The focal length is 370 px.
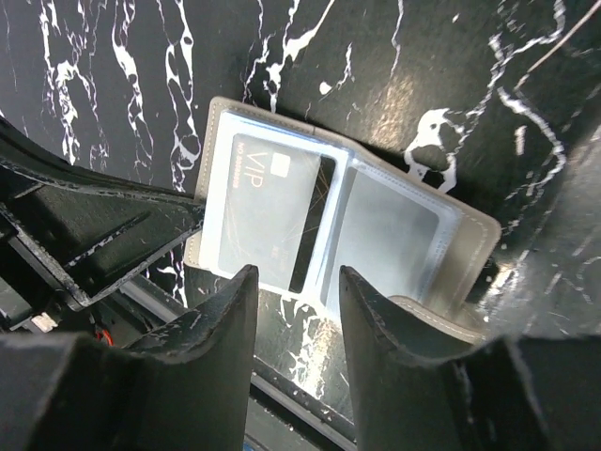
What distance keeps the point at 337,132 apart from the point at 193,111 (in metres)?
0.10

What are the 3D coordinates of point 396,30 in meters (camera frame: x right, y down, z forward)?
(0.040, -0.085, 0.157)

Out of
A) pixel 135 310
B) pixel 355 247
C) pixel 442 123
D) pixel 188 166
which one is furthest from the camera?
pixel 135 310

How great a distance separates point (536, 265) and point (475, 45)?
9.4 centimetres

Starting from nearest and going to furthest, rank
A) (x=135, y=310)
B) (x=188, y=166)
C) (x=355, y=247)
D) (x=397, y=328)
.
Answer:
1. (x=397, y=328)
2. (x=355, y=247)
3. (x=188, y=166)
4. (x=135, y=310)

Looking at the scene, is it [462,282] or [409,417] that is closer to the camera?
[409,417]

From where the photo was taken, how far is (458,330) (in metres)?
0.14

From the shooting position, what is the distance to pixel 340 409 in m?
0.25

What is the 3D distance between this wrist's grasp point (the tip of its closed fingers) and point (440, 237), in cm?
6.3

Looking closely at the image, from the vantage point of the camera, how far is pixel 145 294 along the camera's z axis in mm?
334

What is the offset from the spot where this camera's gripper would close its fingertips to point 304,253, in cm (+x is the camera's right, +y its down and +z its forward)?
(0.2, -0.6, 5.7)

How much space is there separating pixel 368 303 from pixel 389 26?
0.402 ft

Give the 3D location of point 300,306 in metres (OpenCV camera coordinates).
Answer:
(-0.003, 0.050, 0.237)

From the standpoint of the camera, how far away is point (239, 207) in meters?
0.20

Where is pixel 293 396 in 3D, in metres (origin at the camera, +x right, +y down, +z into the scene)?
(-0.008, 0.122, 0.270)

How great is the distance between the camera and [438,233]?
0.16 m

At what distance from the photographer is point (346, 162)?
0.588 ft

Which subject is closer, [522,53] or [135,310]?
[522,53]

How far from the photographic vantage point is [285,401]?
276 mm

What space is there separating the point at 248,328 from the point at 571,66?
14.5 centimetres

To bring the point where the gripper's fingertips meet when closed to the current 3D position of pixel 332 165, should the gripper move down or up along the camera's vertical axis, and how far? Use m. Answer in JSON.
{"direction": "up", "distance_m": 0.051}

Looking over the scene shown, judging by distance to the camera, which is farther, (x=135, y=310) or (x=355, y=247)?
(x=135, y=310)

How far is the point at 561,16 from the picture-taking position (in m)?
0.13

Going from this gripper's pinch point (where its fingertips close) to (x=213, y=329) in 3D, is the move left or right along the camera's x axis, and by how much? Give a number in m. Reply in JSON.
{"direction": "left", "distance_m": 0.019}

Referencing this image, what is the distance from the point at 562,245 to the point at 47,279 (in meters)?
0.23

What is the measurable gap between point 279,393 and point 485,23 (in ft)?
0.85

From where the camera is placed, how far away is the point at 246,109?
19.5 cm
